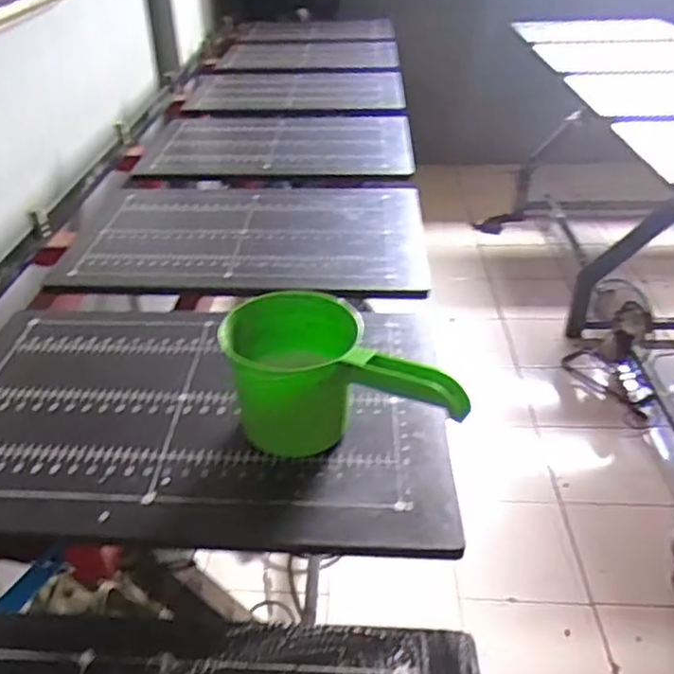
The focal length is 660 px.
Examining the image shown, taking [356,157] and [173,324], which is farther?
[356,157]

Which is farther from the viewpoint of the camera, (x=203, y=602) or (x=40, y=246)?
(x=40, y=246)

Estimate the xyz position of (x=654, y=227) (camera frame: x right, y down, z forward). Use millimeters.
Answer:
(1092, -375, 2342)

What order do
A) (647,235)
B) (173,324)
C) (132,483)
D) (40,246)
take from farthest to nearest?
(647,235) > (40,246) > (173,324) > (132,483)

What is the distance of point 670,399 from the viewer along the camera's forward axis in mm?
2208

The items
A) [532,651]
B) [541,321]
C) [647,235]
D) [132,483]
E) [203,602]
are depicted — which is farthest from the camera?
[541,321]

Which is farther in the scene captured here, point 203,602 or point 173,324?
point 173,324

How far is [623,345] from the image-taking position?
2448mm

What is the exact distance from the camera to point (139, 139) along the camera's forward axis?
1.69 meters

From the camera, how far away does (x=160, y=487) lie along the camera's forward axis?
0.67 meters

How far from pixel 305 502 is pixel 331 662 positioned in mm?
165

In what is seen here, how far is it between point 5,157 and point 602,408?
1.93 m

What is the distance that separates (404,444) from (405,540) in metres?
0.13

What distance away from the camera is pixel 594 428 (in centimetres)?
216.7

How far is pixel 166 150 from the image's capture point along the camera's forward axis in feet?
5.24

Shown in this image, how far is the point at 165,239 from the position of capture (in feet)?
3.85

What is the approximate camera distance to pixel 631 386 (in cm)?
231.4

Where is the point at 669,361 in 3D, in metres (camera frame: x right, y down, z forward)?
(1.190, 0.088, 2.419)

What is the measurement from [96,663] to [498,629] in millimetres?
1222

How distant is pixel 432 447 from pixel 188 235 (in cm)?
68.2

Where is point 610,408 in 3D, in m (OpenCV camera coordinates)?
(0.915, 0.241, 2.253)

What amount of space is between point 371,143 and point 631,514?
124.2 cm

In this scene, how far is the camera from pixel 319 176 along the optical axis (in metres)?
1.43
